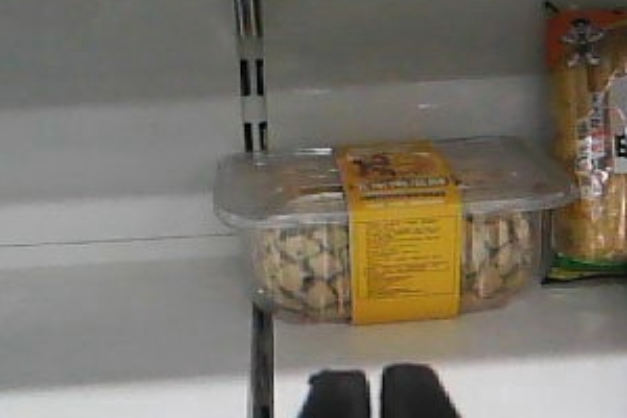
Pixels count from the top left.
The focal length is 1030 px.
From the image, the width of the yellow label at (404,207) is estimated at 7.0 cm.
